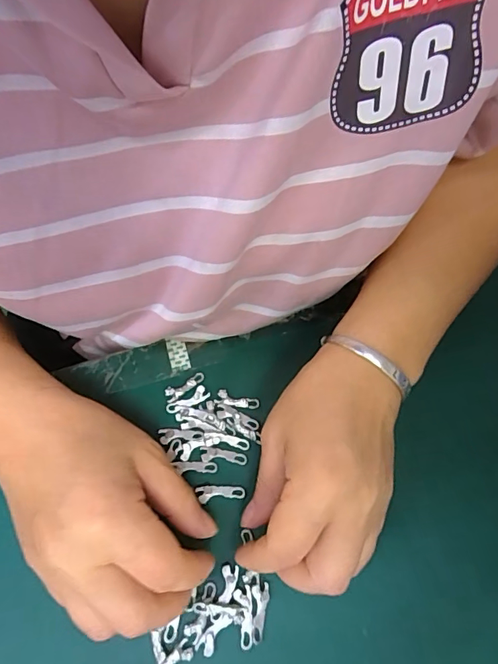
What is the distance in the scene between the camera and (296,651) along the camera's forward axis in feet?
0.77

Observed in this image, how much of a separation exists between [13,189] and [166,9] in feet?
0.33

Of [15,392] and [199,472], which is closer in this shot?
[15,392]

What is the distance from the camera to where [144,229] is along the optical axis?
0.731 ft

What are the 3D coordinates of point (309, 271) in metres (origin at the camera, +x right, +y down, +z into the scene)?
(0.032, -0.032, 0.243)

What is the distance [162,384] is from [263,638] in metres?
0.15

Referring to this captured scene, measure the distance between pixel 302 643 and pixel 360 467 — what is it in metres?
0.10

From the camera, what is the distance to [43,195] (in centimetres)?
20.2

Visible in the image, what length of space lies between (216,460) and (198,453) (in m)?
0.01

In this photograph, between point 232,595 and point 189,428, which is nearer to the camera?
point 232,595

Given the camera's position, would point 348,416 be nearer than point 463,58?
No

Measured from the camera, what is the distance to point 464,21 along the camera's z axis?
0.16 meters

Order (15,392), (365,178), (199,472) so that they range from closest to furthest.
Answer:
(365,178) < (15,392) < (199,472)

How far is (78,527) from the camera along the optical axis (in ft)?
0.63

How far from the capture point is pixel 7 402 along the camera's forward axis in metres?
0.22

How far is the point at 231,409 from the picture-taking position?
28.8cm

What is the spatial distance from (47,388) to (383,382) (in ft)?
0.57

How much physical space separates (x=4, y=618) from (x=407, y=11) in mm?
335

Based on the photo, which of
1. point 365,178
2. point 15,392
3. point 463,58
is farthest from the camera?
point 15,392

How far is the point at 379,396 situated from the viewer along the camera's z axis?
9.21 inches

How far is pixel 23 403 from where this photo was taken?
0.733ft

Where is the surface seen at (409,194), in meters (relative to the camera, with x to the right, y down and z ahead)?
(0.075, -0.064, 0.212)

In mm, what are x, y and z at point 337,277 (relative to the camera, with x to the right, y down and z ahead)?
(50, -30, 252)
